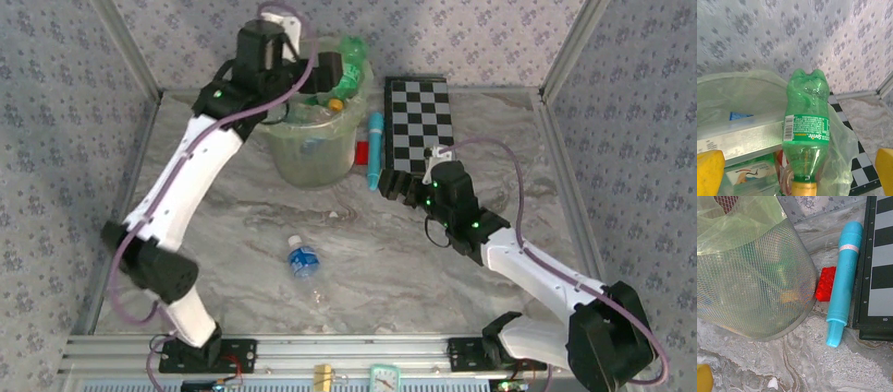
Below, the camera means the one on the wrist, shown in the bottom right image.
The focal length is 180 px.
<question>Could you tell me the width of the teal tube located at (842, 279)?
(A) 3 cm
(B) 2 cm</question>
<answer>A</answer>
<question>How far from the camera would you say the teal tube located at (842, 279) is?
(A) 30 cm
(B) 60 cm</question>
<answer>A</answer>
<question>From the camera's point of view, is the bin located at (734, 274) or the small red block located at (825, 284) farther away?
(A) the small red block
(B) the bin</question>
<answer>A</answer>
